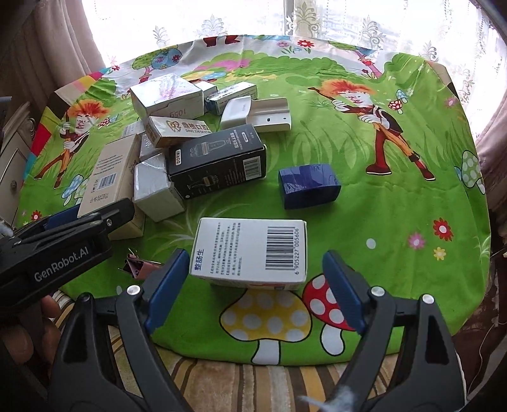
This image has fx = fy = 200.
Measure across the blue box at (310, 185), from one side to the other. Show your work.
True size ≈ 3.6 cm
Opposite edges: (306, 165), (314, 206)
Size in pixels = √((314 - 306)² + (206 - 165)²) = 42 px
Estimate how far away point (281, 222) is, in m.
0.117
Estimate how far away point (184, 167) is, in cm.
15.1
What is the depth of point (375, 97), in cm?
28.4
